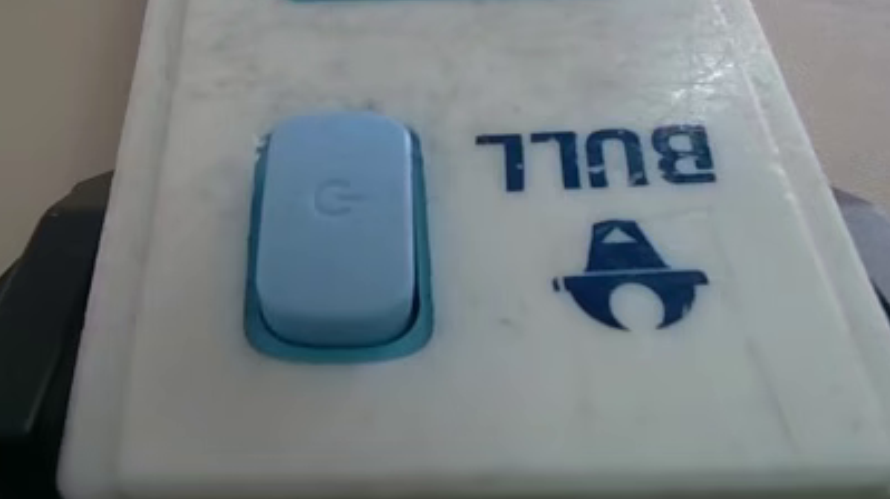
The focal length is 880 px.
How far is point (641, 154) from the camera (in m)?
0.07
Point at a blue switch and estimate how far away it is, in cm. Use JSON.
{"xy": [337, 284], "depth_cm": 5.9}
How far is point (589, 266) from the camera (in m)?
0.06
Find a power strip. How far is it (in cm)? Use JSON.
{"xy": [480, 304], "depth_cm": 6.0}
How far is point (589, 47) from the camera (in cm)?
7.4
